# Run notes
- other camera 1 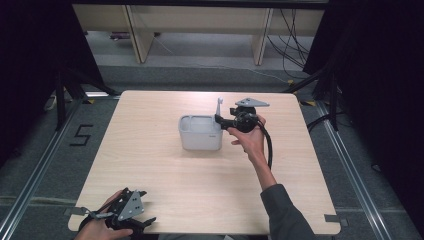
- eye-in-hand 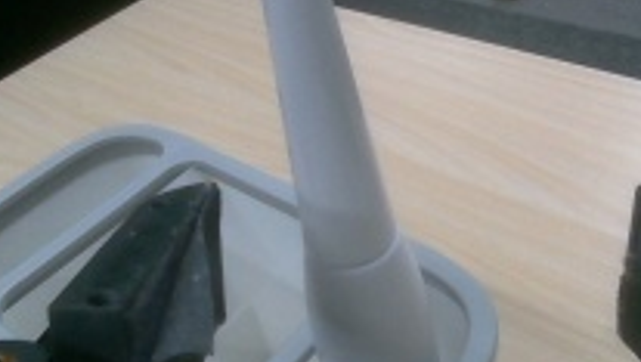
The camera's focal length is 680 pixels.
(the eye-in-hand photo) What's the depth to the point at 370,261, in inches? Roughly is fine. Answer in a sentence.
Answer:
It's 5 inches away.
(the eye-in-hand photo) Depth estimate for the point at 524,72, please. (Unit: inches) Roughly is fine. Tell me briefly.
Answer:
Close to 16 inches.
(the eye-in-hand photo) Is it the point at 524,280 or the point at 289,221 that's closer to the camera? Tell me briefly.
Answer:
Should be the point at 289,221.
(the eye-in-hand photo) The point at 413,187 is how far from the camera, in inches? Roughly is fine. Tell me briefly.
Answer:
13 inches.
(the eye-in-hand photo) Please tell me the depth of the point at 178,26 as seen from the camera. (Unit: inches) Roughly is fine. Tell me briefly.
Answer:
Depth: 20 inches.
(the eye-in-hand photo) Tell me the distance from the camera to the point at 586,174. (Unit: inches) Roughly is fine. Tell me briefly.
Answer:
Around 13 inches.
